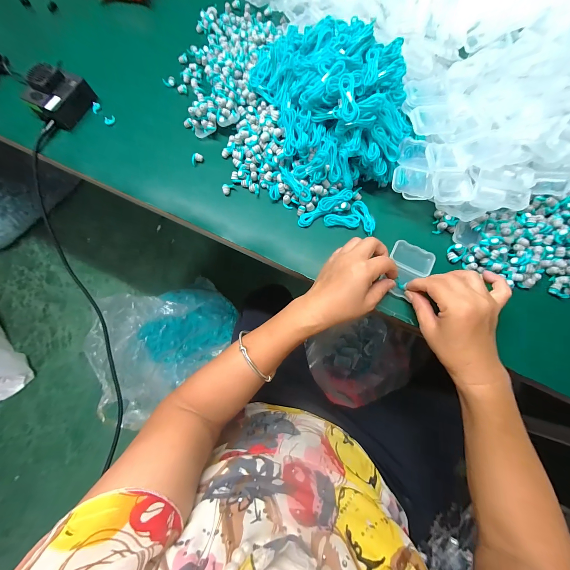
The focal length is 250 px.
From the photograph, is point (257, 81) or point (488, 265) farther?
point (257, 81)

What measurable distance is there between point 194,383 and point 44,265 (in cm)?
132.1

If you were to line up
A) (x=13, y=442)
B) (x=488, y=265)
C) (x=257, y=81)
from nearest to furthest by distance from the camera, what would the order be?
1. (x=488, y=265)
2. (x=257, y=81)
3. (x=13, y=442)

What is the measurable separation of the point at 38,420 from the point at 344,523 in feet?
4.27

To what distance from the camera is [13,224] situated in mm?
1052

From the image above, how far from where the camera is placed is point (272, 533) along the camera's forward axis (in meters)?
0.21

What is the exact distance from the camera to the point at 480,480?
260mm

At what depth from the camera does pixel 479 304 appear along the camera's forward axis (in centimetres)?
25.1

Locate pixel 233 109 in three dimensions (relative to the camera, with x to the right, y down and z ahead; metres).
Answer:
(-0.078, -0.268, 0.383)

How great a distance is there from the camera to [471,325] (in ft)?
0.82

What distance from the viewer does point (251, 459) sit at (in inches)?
10.85

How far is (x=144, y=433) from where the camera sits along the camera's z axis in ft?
0.83

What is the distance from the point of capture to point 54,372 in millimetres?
1016

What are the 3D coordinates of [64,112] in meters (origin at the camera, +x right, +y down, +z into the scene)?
(-0.351, -0.275, 0.399)

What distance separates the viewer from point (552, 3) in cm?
40.6

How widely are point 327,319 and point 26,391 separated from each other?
130.9cm

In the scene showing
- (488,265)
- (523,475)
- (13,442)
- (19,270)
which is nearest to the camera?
(523,475)

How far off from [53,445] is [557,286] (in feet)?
5.22

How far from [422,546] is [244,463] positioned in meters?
0.66

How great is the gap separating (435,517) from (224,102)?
1009 mm

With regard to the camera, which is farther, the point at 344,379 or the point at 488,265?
the point at 344,379

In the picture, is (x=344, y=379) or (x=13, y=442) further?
(x=13, y=442)

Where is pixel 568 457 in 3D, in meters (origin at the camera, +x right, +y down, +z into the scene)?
(1.154, 0.703, 1.022)
